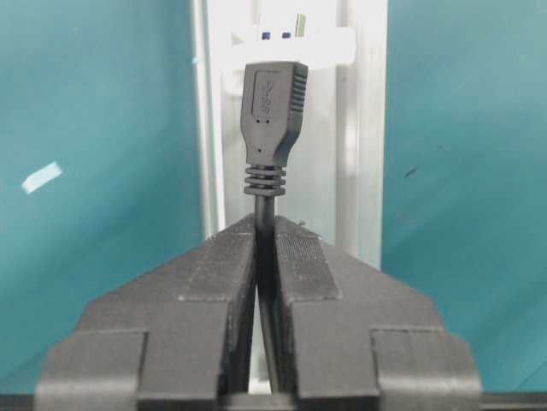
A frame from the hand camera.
[INFO] front-most of the spot at (132, 330), the spot at (42, 347): the spot at (132, 330)
[INFO] viewer distance to the spot at (211, 297): 97 mm
[INFO] depth order the spot at (482, 205) vs the spot at (241, 56) - farther: the spot at (482, 205)
[INFO] the spot at (49, 387) distance from lens: 79 mm
[INFO] the spot at (344, 297) distance to camera: 96 mm
